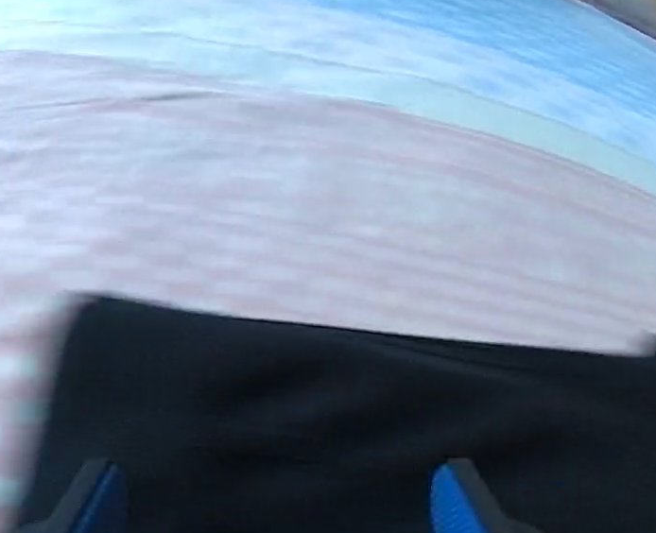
Prompt: How far does the point at column 19, row 199 lie from the point of view of this shot? No need to be exact.
Response: About 227 mm.

Prompt: How far away does the bed at column 102, row 205 sit from the point where this was shot? No need to be exact.
Response: About 237 mm.

Prompt: Which of the point at column 613, row 229 or the point at column 532, row 305 is the shorter distance from the camera?
Response: The point at column 532, row 305.

